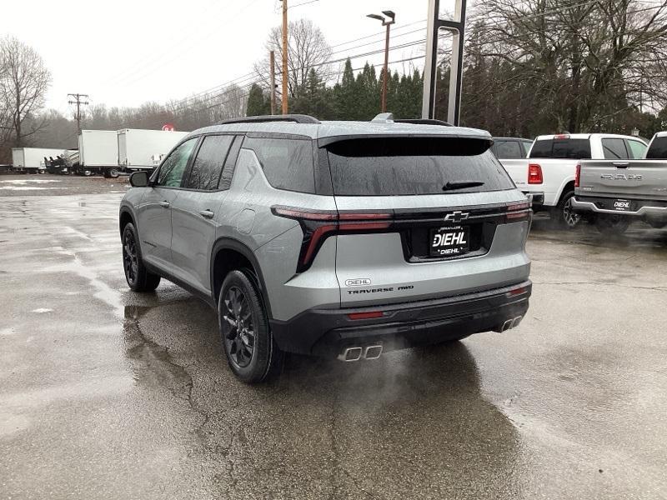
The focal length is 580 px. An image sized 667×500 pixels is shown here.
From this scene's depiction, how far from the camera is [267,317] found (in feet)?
11.6

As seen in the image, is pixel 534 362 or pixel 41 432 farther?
pixel 534 362

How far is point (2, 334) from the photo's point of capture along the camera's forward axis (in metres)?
4.95

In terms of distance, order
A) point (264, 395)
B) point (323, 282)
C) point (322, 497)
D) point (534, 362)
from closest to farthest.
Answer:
point (322, 497)
point (323, 282)
point (264, 395)
point (534, 362)

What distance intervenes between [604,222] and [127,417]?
10.5 m

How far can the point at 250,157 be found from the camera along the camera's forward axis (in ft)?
13.0

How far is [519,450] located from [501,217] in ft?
4.62

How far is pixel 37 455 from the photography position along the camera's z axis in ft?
9.71

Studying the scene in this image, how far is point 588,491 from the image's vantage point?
269cm

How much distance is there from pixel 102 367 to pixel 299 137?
2252mm

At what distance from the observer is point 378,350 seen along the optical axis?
10.6 ft

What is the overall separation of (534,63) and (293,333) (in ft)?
95.7

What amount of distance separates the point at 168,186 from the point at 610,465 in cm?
403

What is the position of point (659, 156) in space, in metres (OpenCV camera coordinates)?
(5.70, -1.64, 10.08)

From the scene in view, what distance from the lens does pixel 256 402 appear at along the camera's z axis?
11.8 feet

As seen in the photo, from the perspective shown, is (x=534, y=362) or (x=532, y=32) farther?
(x=532, y=32)

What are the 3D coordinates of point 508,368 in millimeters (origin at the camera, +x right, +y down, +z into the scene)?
(1290, 877, 4246)

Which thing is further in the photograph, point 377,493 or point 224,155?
point 224,155

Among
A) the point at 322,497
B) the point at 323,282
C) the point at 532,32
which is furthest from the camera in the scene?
the point at 532,32

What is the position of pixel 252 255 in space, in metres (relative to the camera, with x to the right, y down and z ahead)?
(-0.49, 0.03, 3.50)

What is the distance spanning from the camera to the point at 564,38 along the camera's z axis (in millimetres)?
27484

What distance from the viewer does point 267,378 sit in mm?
3721

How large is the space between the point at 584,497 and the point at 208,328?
339 centimetres
